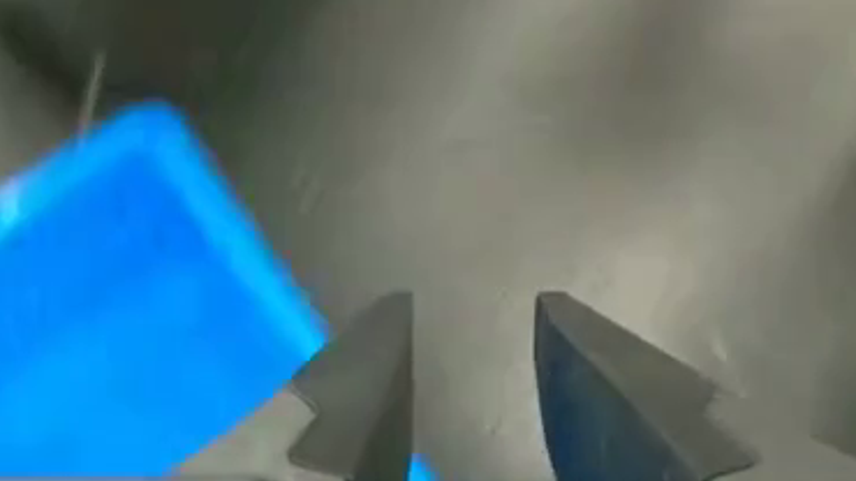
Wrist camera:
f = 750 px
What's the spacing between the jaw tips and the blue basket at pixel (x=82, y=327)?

Measured from the fingertips, the blue basket is 13.8 cm away.

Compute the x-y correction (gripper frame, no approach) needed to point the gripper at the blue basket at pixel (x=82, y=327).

Aligning the claw with the blue basket at pixel (x=82, y=327) in the tool frame takes 10.0 cm left and 4.9 cm down.

